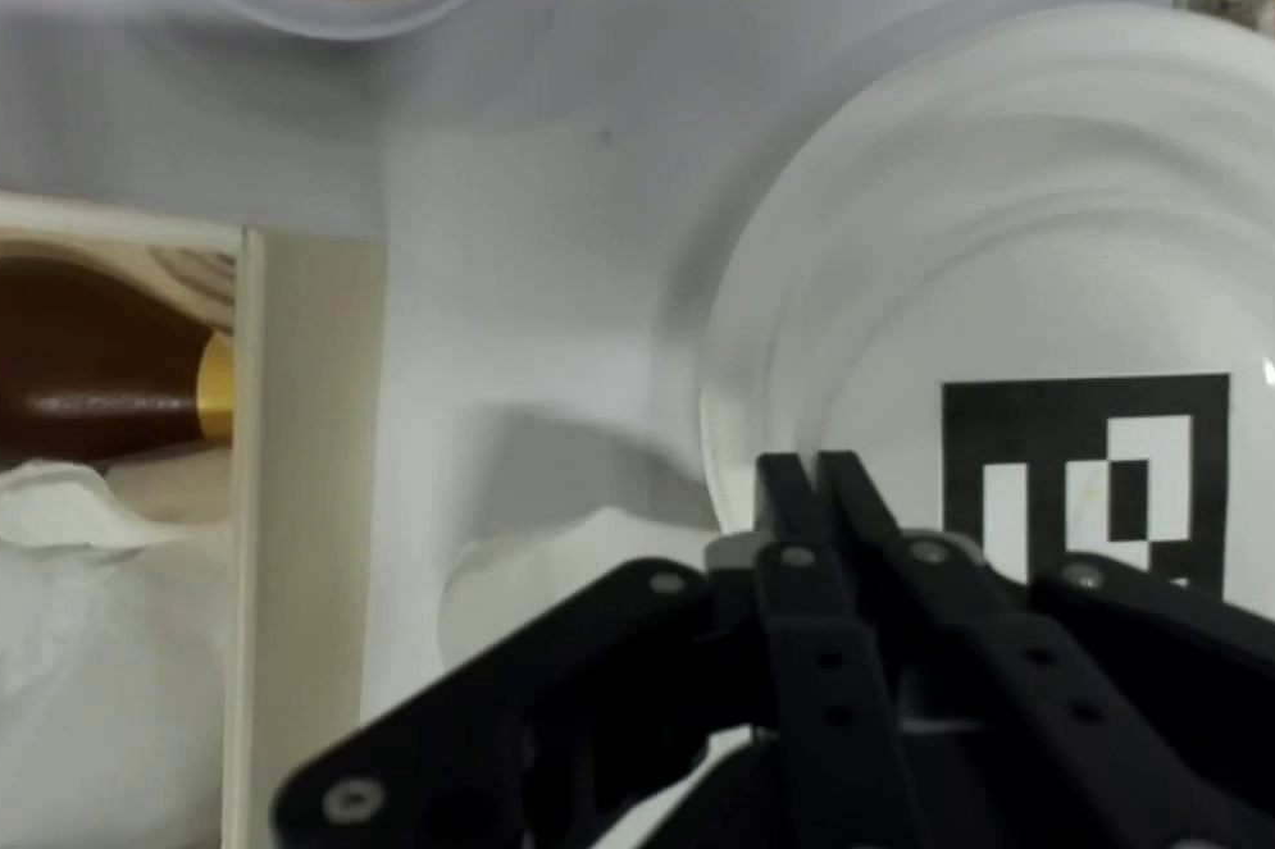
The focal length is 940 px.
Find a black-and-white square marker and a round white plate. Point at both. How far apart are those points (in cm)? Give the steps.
Black-and-white square marker: pixel (1083, 456), depth ≈ 20.6 cm
Round white plate: pixel (1112, 200), depth ≈ 19.4 cm
Offset in the image plane ≈ 5.4 cm
Depth offset = 20.6 - 19.4 = 1.2 cm
Straight-line distance = √(offset in the image plane² + depth offset²) = √(5.4² + 1.2²) = 5.5 cm
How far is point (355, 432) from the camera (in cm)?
19.3
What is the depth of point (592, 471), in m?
0.213
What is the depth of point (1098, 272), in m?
0.199
